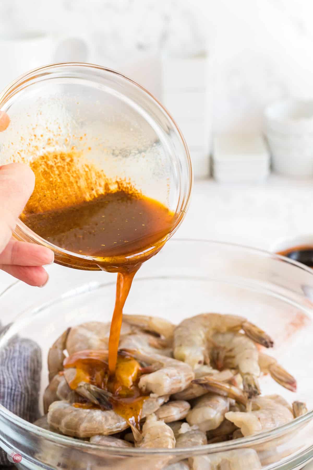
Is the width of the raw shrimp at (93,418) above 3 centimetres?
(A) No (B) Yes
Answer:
(A)
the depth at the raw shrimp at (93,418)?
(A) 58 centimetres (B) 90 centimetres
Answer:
(A)
